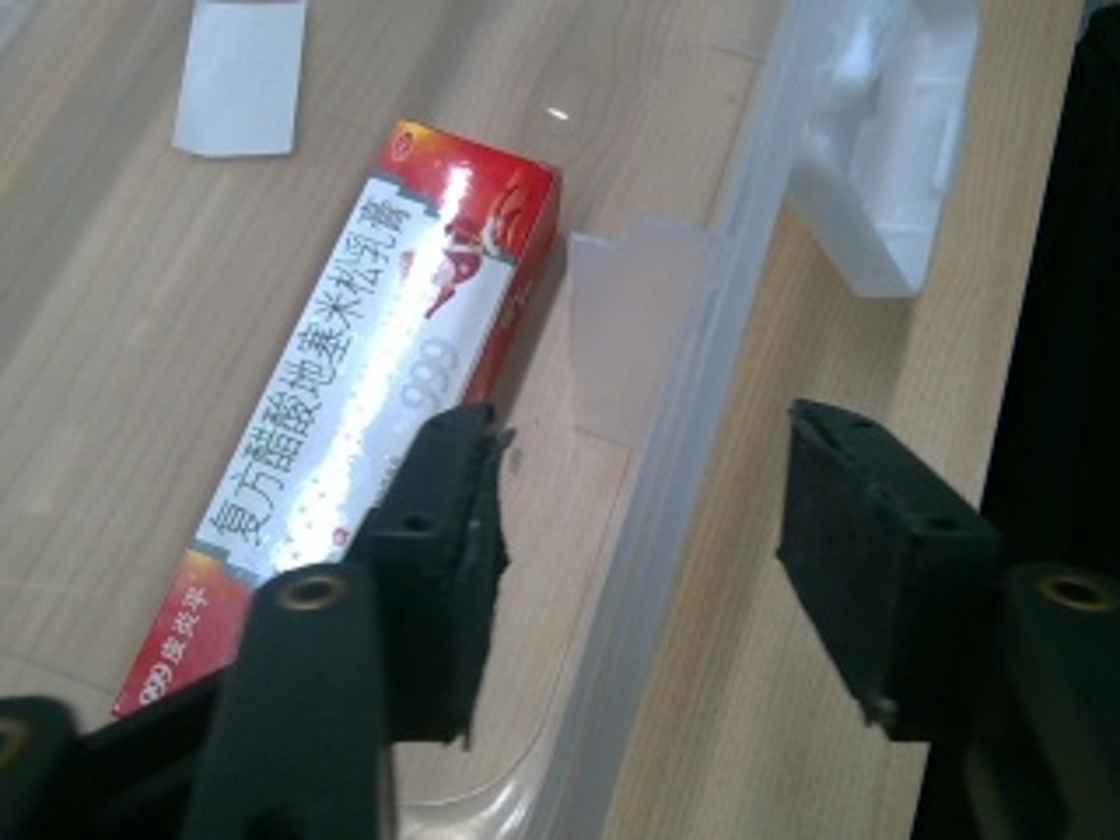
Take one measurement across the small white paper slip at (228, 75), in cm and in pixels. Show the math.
Real span ≈ 3.1 cm
Edge pixels: (187, 72), (295, 82)
Span in pixels = √((295 − 187)² + (82 − 72)²) = 108 px
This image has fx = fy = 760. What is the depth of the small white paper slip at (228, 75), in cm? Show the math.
Depth = focal length × real span / span in pixels = 760 × 3.1 / 108 = 21.8 cm
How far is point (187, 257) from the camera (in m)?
0.201
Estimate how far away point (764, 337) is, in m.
0.196
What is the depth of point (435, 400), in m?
0.164
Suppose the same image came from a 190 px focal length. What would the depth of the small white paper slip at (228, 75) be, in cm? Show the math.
Depth = focal length × real span / span in pixels = 190 × 3.1 / 108 = 5.5 cm
